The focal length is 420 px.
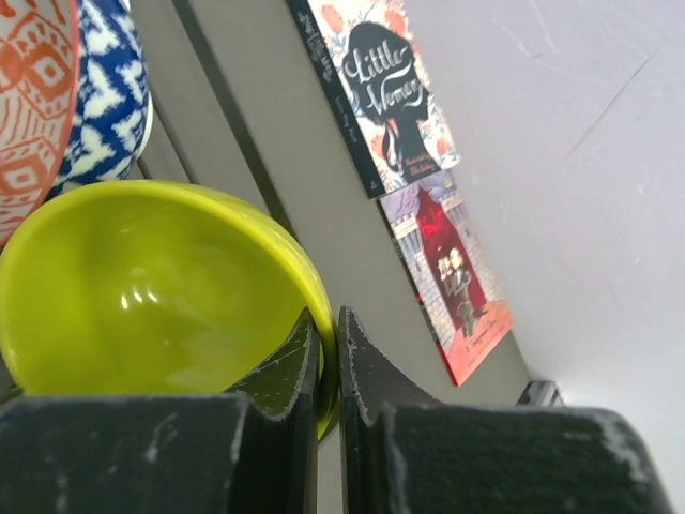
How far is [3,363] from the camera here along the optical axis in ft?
0.599

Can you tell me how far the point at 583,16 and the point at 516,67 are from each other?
0.231ft

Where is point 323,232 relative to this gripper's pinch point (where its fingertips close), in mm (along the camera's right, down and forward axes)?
(-11, -42, 187)

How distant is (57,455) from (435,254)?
0.411 meters

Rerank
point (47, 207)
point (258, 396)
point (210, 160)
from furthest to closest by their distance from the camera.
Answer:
point (210, 160) > point (47, 207) > point (258, 396)

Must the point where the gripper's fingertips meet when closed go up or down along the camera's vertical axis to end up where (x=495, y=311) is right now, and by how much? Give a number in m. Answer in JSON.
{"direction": "down", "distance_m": 0.037}

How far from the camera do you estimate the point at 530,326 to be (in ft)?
1.769

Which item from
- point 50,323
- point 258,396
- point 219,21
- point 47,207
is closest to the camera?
point 258,396

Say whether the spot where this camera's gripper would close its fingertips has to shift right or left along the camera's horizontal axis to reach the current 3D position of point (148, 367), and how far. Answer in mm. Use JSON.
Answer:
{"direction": "left", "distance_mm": 74}

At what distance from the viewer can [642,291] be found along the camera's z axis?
1.459 feet

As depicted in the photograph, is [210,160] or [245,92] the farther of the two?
[245,92]

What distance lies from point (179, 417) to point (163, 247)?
0.462 feet

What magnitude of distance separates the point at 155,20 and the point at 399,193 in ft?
0.793

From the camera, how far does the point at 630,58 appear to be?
0.378m

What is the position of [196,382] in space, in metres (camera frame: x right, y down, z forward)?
(-0.060, 0.050, 0.171)

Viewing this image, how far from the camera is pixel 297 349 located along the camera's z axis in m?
0.103

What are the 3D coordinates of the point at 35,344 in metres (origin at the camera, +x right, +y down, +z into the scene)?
(-0.104, 0.028, 0.141)

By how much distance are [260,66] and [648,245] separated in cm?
41.4

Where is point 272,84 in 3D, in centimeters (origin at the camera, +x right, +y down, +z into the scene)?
(-5.6, -14.1, 33.4)

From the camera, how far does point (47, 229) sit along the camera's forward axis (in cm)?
12.7

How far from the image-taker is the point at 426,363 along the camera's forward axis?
0.389m

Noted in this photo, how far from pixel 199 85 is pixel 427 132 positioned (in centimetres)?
23.3

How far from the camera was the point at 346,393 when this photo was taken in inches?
3.10

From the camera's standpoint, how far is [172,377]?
170 millimetres

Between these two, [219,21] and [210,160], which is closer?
[210,160]

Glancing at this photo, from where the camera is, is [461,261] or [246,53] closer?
[246,53]

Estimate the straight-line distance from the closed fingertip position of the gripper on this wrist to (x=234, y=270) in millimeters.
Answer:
45
